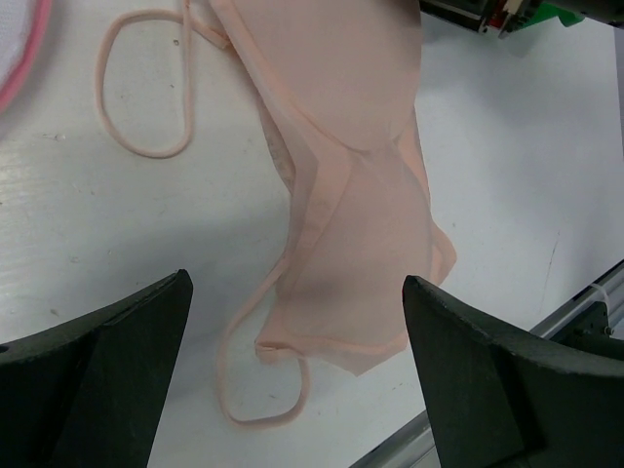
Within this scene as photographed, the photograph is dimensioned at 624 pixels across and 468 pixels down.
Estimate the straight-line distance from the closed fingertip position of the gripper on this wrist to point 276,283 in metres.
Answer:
0.080

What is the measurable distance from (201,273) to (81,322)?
0.355 ft

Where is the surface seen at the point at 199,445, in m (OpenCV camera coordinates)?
(-0.060, 0.112, 0.203)

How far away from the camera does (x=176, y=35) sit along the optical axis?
7.64 inches

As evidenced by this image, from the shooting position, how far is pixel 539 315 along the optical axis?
0.408 metres

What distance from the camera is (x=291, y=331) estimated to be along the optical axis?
0.767 feet

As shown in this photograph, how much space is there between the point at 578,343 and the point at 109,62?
49.5cm

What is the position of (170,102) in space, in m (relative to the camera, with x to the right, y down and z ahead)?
(-0.071, -0.068, 0.193)

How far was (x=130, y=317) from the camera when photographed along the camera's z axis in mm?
101

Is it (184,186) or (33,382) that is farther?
(184,186)

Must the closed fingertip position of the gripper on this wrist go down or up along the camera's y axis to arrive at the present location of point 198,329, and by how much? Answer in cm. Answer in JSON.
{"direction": "down", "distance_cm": 3.1}

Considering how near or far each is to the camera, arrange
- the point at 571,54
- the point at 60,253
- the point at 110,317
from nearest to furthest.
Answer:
the point at 110,317 → the point at 60,253 → the point at 571,54

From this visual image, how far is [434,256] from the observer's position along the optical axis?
0.303 m

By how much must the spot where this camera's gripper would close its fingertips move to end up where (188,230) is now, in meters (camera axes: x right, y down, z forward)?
(-0.058, -0.021, 0.050)

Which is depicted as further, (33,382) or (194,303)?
(194,303)

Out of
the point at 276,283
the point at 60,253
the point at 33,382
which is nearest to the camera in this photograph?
the point at 33,382

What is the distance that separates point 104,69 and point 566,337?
0.490 m

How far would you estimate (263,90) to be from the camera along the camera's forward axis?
0.213 metres

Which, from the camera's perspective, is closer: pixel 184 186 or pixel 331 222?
pixel 184 186

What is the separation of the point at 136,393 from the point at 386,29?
25.3 centimetres

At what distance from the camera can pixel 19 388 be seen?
2.51 inches

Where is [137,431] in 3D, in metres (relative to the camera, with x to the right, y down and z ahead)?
(-0.048, 0.055, 0.106)

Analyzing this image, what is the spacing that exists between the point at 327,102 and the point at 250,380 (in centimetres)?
17.1

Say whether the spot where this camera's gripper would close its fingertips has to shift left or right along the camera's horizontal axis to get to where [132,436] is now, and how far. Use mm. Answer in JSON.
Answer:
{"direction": "left", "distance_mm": 43}

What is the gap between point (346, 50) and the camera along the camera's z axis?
0.783ft

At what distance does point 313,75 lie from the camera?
8.96 inches
